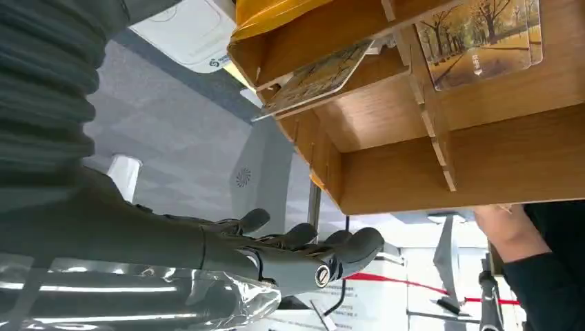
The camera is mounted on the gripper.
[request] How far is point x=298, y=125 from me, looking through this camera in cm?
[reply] 23.9
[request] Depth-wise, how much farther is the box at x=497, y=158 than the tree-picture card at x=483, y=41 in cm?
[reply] 2.8
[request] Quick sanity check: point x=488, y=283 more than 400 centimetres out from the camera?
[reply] No
